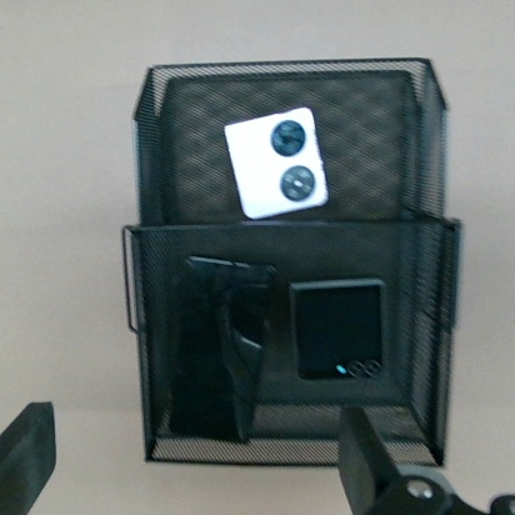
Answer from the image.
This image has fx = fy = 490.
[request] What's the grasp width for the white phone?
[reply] 3.0 inches
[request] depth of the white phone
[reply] 16.6 inches
